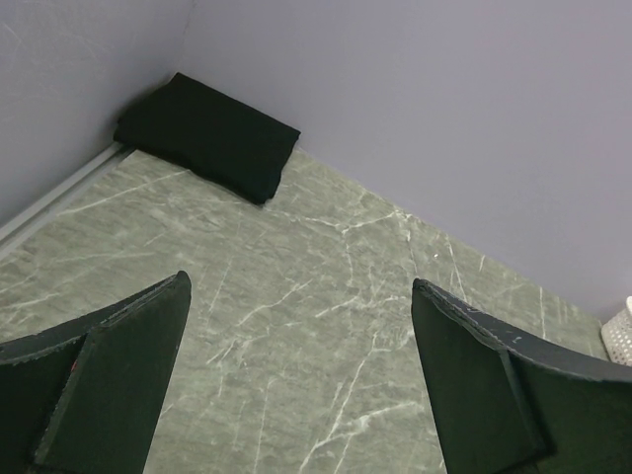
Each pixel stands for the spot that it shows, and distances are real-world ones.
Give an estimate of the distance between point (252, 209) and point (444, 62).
37.2 centimetres

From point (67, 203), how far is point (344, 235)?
37.3 centimetres

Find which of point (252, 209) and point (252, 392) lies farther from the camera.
Point (252, 209)

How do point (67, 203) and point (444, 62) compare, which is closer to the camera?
Point (67, 203)

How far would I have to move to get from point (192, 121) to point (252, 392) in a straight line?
41.1 centimetres

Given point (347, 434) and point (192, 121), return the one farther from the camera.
Point (192, 121)

